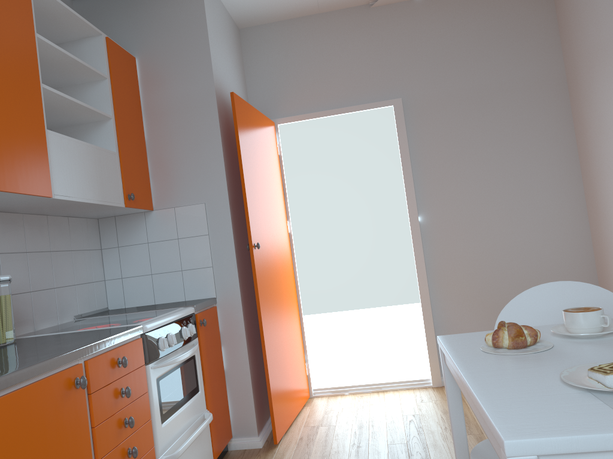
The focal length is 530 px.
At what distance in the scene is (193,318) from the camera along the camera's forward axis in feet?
8.66

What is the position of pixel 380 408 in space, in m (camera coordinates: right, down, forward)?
(0.57, 1.18, 3.39)

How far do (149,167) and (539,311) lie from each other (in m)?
2.26

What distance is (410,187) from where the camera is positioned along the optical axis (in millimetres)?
3766

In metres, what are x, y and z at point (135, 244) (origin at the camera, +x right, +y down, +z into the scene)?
(-0.92, 0.12, 3.13)

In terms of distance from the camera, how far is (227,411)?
298 centimetres

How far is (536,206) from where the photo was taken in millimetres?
3660

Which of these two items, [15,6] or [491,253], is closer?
[15,6]

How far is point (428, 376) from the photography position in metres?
8.02

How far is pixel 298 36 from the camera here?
3956 millimetres

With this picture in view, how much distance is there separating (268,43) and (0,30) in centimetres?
232

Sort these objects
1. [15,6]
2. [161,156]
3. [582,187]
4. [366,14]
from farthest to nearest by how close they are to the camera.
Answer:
[366,14], [582,187], [161,156], [15,6]

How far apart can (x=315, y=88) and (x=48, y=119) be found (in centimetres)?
195

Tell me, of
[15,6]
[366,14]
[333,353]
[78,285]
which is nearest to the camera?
[15,6]

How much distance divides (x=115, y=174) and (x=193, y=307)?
794 mm

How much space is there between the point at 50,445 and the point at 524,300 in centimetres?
150

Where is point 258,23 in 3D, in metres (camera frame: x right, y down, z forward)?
(-0.24, -1.50, 3.98)

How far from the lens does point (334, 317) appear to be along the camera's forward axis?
52.0ft

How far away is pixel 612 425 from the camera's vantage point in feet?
2.51

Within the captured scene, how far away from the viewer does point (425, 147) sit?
12.4 ft

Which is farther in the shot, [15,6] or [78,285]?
[78,285]

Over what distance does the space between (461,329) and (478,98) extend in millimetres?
1633
